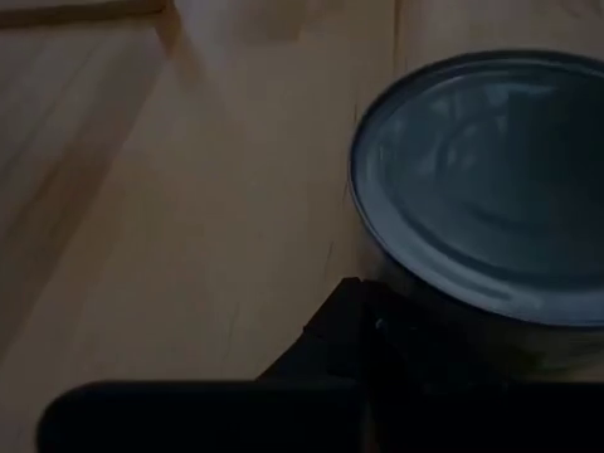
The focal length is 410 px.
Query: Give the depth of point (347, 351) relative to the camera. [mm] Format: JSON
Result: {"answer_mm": 66}
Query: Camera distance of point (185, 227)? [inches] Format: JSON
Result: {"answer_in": 5.6}
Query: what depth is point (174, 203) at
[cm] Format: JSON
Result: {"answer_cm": 14.9}
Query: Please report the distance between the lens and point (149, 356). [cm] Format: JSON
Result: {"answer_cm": 11.6}
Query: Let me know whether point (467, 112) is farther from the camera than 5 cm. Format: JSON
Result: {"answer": true}
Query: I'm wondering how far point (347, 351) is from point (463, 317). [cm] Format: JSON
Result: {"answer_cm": 4.4}
